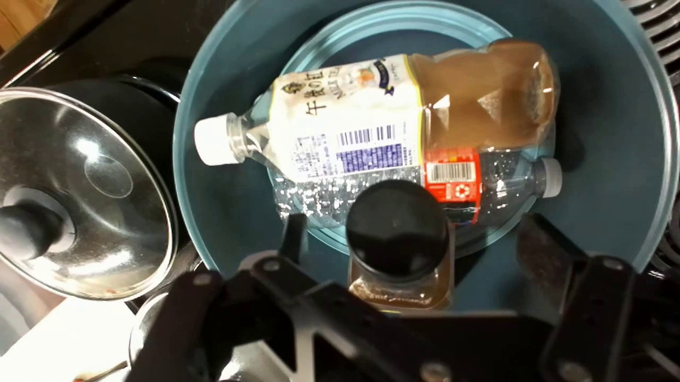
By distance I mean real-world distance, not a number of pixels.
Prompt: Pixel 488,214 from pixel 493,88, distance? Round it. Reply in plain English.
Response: Going straight from pixel 488,214 to pixel 493,88 covers 10 cm.

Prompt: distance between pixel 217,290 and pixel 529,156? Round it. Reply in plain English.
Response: As the crow flies, pixel 217,290 to pixel 529,156 is 25 cm.

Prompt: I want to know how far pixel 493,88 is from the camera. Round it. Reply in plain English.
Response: The depth of pixel 493,88 is 23 cm.

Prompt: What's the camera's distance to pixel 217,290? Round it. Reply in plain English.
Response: Pixel 217,290 is at a depth of 10 cm.

